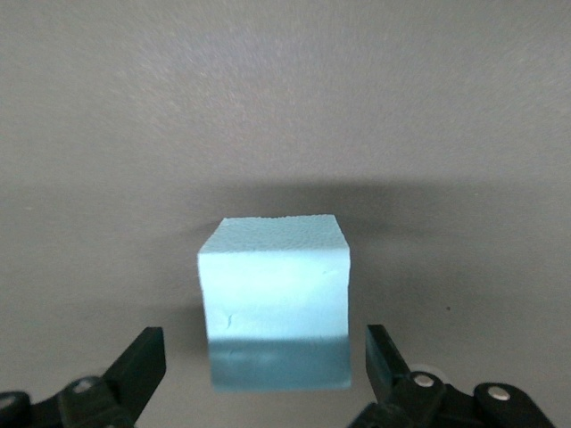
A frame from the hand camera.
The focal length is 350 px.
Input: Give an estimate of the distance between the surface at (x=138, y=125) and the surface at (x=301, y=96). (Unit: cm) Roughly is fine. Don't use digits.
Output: Eight centimetres
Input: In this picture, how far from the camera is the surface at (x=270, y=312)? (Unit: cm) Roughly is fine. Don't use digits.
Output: Twelve centimetres
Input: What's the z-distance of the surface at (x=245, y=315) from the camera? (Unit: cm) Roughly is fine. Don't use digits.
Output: Twelve centimetres
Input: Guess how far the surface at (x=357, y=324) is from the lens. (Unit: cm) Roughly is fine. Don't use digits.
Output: Twenty centimetres
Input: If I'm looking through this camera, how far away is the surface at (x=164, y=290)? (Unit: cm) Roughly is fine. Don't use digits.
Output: Nineteen centimetres
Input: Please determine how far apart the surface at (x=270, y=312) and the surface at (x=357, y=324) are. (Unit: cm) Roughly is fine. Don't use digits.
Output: Nine centimetres
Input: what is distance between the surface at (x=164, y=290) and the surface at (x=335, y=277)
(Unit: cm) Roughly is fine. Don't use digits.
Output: Eleven centimetres
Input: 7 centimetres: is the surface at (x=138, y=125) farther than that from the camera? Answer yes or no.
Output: Yes
